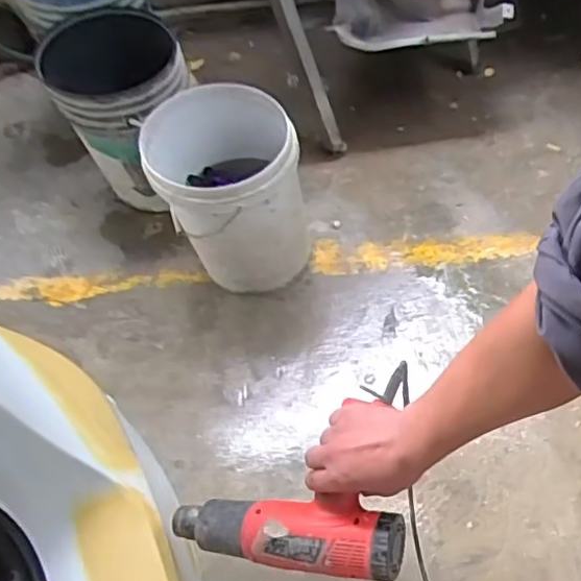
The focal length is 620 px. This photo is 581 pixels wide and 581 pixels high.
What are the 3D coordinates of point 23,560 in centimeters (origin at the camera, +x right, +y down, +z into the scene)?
(-25.6, 27.2, 65.3)

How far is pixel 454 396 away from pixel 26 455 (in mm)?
470

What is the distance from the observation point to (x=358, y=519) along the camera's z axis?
599 mm

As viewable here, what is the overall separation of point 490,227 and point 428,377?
50.8cm

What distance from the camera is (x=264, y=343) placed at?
160.8 centimetres

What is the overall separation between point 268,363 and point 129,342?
1.163 ft

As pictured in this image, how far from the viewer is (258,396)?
1.52 m

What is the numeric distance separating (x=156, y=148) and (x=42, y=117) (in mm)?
713

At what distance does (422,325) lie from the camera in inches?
61.23

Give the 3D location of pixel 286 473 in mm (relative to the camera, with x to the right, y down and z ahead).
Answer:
(-6, 418, 1404)

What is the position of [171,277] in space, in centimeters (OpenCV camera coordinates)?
(-28.4, -1.0, 178.2)

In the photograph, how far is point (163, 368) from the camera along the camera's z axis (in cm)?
161.4

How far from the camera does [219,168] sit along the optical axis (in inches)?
68.34

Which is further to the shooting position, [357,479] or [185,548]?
[185,548]

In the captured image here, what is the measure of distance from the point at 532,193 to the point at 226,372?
38.58 inches

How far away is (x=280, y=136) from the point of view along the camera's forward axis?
5.298 ft

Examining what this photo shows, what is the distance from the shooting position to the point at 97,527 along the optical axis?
2.335 ft

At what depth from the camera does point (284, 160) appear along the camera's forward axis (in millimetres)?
1440

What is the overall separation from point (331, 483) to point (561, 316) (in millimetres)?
323
